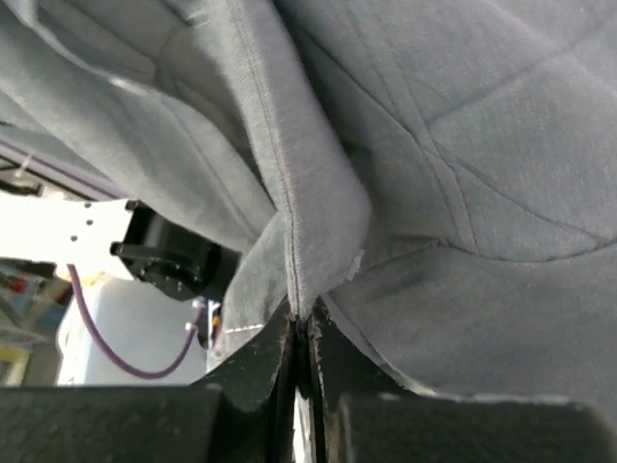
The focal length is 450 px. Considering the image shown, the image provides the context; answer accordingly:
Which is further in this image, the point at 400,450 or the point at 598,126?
the point at 598,126

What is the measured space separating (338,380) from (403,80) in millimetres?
112

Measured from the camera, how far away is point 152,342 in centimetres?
61.9

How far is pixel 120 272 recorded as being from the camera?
1.387 feet

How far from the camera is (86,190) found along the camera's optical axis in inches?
29.35

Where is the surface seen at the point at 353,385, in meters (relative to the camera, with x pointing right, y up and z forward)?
(0.008, -0.027, 0.078)

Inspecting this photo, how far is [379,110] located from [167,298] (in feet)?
1.815

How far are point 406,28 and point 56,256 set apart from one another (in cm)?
39.0

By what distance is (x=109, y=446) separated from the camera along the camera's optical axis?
31 mm

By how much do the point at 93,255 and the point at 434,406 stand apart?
425 mm

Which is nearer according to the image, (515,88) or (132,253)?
(515,88)

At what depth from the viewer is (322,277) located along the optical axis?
13.3 cm

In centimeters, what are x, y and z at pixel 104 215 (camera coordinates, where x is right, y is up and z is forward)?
(-18.8, 1.5, 41.5)

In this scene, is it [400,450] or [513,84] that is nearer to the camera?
[400,450]

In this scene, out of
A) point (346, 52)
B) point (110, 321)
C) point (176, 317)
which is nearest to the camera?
point (346, 52)

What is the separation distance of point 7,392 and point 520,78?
0.565ft

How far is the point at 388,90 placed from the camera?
15.7cm

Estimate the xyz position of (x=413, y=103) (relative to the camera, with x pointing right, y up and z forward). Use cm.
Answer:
(3.7, 4.5, 15.9)

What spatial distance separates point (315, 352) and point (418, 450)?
6.7 centimetres

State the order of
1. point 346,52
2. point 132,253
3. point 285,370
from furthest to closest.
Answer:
point 132,253 > point 346,52 > point 285,370

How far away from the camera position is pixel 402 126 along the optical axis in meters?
0.163

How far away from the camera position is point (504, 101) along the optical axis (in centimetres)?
16.0

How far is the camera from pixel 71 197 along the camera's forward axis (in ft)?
2.485
